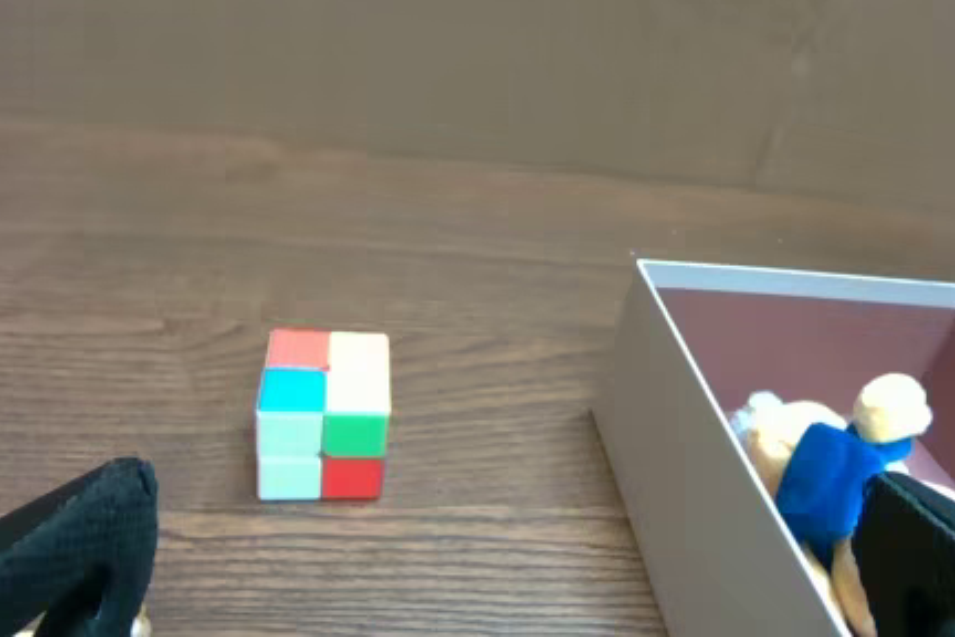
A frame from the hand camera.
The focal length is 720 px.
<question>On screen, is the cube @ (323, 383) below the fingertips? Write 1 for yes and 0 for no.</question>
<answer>0</answer>
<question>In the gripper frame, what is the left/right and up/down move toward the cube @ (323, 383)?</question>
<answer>left: 0.074 m / down: 0.102 m</answer>
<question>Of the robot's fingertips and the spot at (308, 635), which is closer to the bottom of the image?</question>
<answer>the spot at (308, 635)</answer>
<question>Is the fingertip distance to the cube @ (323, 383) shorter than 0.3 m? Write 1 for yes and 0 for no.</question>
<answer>1</answer>
